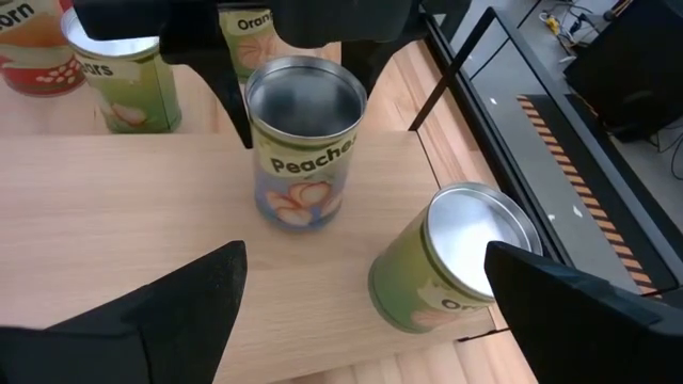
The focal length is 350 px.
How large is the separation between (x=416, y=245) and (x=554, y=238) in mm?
252

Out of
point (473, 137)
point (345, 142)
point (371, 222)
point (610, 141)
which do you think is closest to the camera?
point (345, 142)

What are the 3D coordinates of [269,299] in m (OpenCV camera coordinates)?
(-0.047, 0.071, 0.233)

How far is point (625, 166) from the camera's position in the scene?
5.816 feet

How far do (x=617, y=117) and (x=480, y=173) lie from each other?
1.985 m

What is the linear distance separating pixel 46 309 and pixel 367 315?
19.6cm

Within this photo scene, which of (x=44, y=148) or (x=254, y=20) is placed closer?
(x=44, y=148)

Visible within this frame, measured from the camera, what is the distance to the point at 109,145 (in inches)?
10.38

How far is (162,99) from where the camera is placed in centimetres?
29.4

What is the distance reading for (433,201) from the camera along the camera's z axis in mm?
186

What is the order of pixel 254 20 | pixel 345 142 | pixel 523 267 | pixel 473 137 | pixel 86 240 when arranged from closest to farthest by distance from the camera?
pixel 523 267, pixel 345 142, pixel 86 240, pixel 254 20, pixel 473 137

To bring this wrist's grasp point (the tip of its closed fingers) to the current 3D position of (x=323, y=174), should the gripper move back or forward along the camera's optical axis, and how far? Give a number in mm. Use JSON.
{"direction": "forward", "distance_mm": 101}

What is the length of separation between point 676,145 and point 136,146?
8.588 ft

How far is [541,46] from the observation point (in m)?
2.182

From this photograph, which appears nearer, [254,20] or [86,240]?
[86,240]

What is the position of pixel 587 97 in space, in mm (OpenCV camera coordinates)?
(1415, -549, 1954)

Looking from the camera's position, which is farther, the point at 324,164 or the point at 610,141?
the point at 610,141

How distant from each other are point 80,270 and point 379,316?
19.6 cm

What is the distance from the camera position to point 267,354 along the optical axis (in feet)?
0.705

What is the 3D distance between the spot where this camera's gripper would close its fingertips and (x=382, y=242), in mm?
172

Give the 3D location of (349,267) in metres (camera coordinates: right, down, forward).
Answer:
(0.008, 0.055, 0.260)

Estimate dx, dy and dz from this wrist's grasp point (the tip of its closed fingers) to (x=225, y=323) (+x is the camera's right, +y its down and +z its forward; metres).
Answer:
(-0.040, 0.016, -0.019)

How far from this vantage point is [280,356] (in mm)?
217

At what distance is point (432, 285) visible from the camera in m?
0.180

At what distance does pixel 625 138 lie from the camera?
1889 mm

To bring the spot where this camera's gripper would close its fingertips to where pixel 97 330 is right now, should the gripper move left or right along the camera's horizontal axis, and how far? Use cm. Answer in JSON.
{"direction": "left", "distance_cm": 5.0}

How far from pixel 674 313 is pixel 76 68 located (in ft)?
1.403
